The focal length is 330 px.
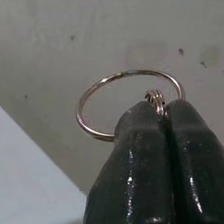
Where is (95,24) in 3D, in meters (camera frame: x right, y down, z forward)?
(-0.025, -0.136, 0.499)

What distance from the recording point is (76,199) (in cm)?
32.0

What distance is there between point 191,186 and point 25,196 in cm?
28.9

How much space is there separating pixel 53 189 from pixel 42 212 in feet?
0.115

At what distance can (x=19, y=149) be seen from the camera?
16.05 inches

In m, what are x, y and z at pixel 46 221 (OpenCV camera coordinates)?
(-0.056, 0.095, 0.292)

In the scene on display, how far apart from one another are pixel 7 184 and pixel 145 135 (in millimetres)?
300

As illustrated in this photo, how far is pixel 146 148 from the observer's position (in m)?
0.069

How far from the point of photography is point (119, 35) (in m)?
0.457

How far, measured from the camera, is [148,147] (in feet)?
0.228

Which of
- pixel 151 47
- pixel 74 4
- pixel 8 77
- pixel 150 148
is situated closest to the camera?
pixel 150 148

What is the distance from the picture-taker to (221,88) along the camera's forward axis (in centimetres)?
33.8

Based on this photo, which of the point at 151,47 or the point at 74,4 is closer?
the point at 151,47

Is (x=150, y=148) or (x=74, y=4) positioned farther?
(x=74, y=4)

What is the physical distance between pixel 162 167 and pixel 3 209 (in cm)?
27.5

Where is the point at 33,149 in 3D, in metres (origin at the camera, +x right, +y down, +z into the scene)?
(-0.096, 0.045, 0.408)

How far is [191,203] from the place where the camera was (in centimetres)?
6.1

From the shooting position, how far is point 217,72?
1.113 feet

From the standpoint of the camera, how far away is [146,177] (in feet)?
0.207

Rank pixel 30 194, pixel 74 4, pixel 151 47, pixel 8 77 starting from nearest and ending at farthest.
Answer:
pixel 30 194
pixel 151 47
pixel 74 4
pixel 8 77

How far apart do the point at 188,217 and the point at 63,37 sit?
1.833 ft

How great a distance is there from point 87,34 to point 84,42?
0.016 m
